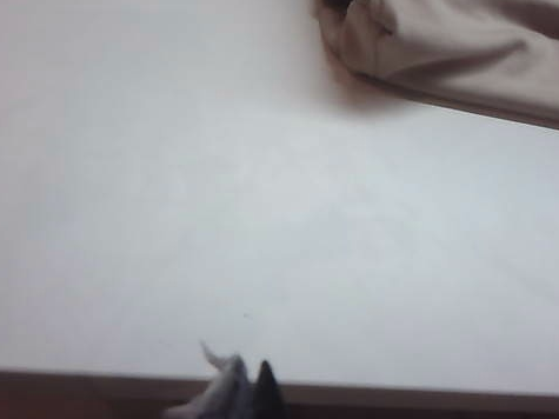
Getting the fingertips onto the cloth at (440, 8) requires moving 9.4 cm to the right, 0.3 cm up and 27.7 cm forward.
